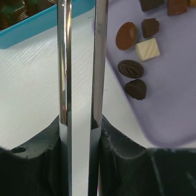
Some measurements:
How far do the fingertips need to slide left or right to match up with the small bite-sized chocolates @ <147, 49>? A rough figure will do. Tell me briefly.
About 8 centimeters right.
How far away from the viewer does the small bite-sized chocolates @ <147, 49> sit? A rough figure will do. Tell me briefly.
24 centimeters.
